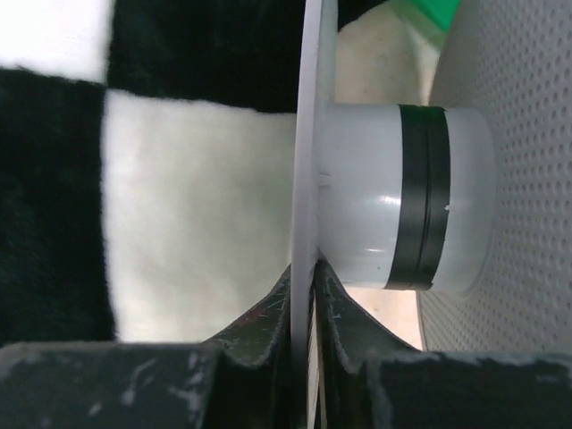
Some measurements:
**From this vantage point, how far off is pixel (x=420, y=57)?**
251 millimetres

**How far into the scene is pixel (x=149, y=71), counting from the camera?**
126 millimetres

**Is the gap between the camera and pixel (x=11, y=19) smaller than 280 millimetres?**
yes

